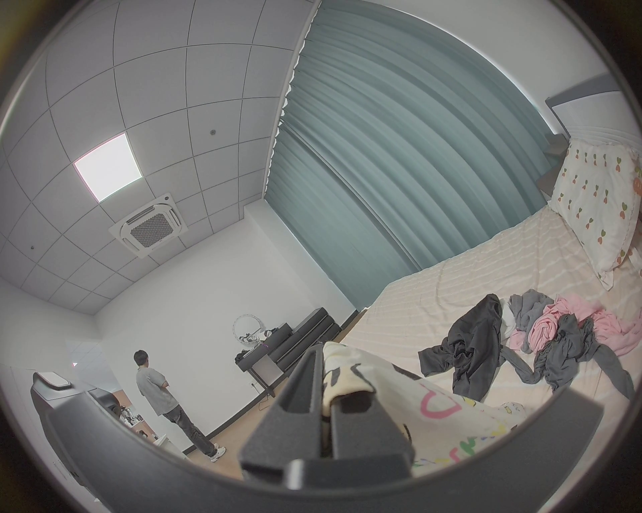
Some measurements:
What's the camera's distance to pixel (401,283)? 5.2 feet
What's the camera's distance to pixel (275,143)? 7.4 feet
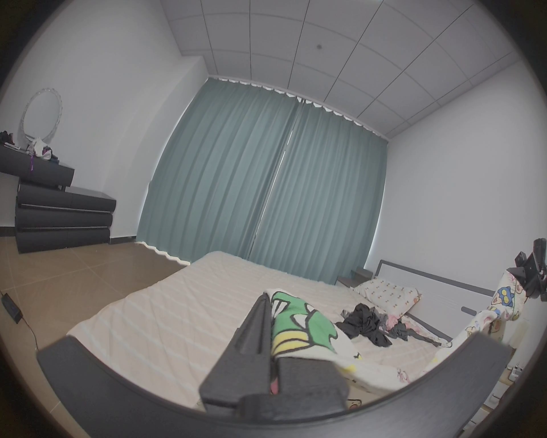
What's the camera's distance to pixel (323,97)? 5.9 feet
What's the camera's distance to pixel (212,117)? 5.9 feet
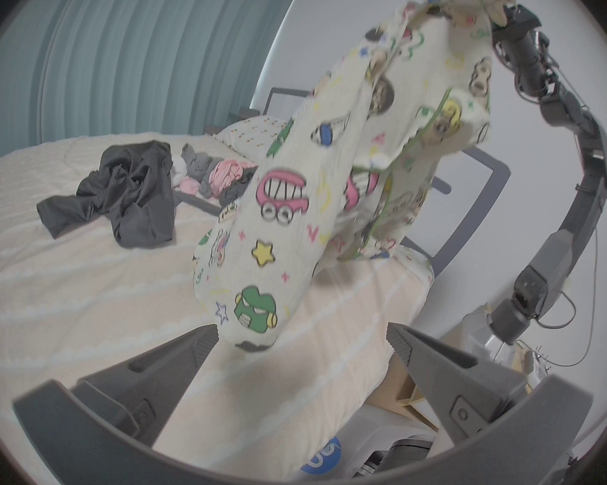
What's the camera's distance to pixel (429,243)? 1.9 feet
What's the camera's distance to pixel (239,369)? 0.6 feet
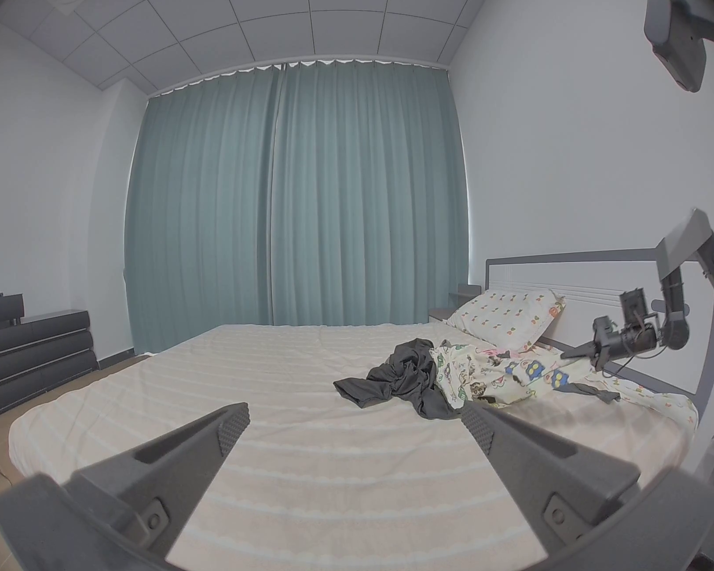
What's the camera's distance to pixel (400,126)? 5.8 feet
What's the camera's distance to pixel (427,326)? 4.8 feet
